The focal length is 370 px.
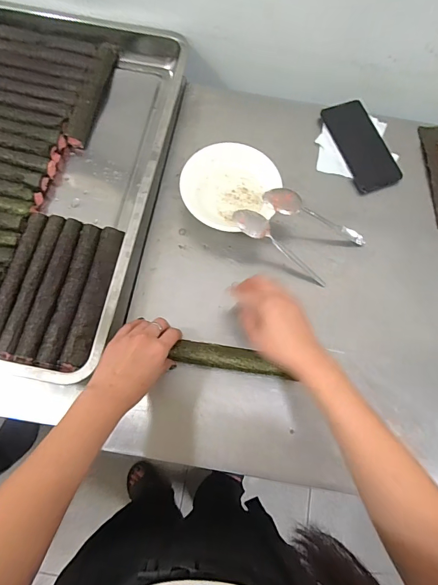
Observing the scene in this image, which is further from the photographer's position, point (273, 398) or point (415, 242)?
point (415, 242)

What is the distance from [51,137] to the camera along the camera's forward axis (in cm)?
57.5

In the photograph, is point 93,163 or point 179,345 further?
point 93,163

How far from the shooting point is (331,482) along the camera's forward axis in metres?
0.462

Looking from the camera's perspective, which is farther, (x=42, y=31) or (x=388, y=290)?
(x=42, y=31)

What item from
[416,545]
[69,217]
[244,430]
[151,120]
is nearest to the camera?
[416,545]

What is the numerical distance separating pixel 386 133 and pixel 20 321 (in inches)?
25.44

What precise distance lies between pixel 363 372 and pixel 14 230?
0.529 m

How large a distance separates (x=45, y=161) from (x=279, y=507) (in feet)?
3.710

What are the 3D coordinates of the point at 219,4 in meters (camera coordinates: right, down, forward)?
(0.000, -0.489, 0.638)

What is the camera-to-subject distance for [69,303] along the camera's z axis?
0.501 meters

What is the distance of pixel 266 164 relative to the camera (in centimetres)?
57.4

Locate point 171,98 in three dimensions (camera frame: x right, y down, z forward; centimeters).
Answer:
(-7.3, -29.9, 57.9)

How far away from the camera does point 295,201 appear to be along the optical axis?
1.777 ft

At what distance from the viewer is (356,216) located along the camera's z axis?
1.954 ft

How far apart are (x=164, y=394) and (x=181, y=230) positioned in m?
0.240

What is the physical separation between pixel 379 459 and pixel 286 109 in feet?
1.856

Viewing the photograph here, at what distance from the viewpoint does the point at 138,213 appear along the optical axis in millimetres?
519

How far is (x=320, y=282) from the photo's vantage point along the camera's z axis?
55.1cm

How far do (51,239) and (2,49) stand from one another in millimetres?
375

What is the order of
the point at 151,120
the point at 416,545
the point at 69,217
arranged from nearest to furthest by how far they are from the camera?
the point at 416,545 < the point at 69,217 < the point at 151,120

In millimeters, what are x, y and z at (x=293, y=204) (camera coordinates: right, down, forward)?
(108, -126, 539)

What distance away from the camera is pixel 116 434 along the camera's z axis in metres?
0.474
